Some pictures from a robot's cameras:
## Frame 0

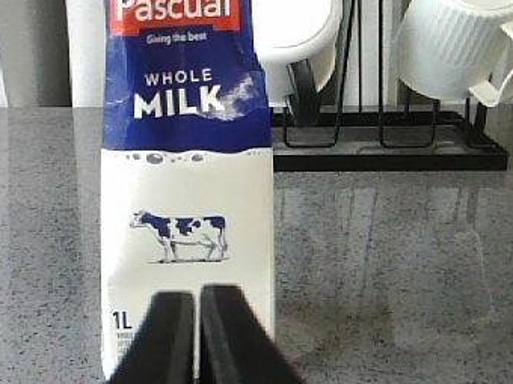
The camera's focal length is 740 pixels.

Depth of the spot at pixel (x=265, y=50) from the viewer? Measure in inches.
19.6 inches
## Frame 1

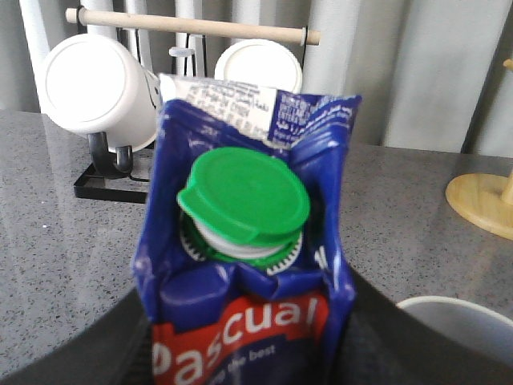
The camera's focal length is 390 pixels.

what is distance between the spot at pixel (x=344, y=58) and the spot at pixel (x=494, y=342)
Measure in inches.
15.1 inches
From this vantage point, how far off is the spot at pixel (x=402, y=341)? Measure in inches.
2.6 inches
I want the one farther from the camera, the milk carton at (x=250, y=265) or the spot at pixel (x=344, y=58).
the spot at pixel (x=344, y=58)
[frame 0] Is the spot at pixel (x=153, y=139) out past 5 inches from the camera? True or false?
true
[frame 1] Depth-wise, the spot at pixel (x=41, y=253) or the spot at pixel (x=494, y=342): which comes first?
the spot at pixel (x=494, y=342)
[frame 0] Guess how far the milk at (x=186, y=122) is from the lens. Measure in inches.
10.9 inches
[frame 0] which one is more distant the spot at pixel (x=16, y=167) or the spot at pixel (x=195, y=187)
the spot at pixel (x=16, y=167)
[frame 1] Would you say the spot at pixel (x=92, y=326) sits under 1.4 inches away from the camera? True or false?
false
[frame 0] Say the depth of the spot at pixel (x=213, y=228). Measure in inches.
11.2 inches
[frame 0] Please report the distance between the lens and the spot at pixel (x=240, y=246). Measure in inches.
11.4 inches
